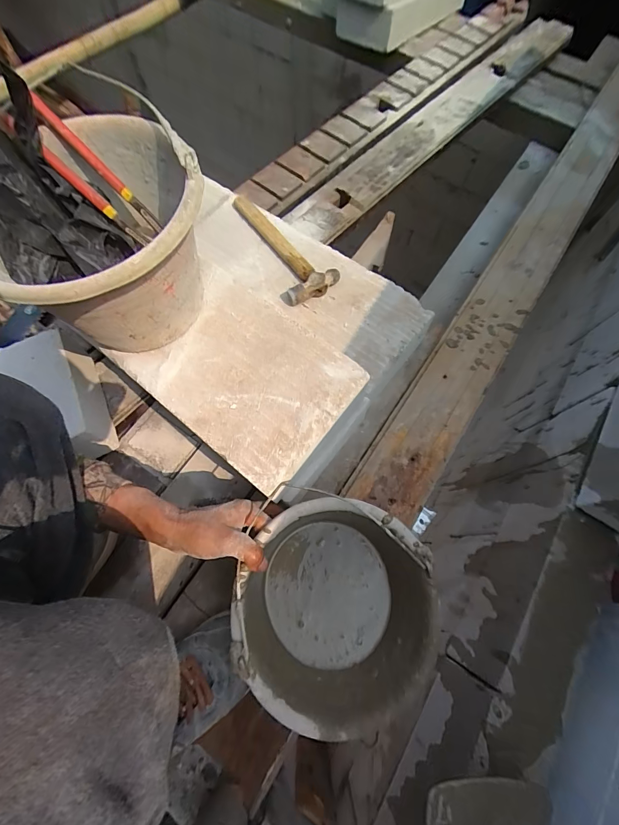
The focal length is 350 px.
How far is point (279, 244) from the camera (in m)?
0.605
